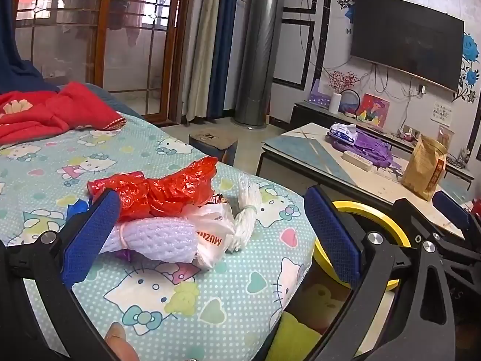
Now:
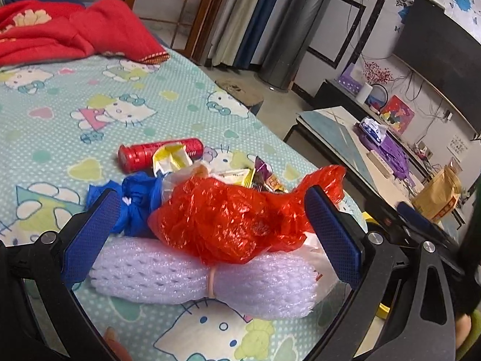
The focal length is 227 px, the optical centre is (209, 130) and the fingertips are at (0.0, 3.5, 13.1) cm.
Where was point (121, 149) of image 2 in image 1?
[88, 183]
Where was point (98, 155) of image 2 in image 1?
[75, 192]
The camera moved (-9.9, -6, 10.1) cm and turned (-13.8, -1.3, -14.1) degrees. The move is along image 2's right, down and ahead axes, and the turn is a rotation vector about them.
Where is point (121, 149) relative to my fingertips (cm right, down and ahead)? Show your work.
In image 1: (88, 183)
Lens distortion: too large to triangulate
Depth by eye: about 22.4 cm
Right of the camera: about -9.2 cm
Down from the camera: about 2.0 cm
From the fingertips = (right, down, depth) - fingertips = (-9.2, 2.0, 22.4) - (0.0, 3.5, 13.1) = (-9.2, -1.5, 9.3) cm
Would closing now pinch that exact spot? no
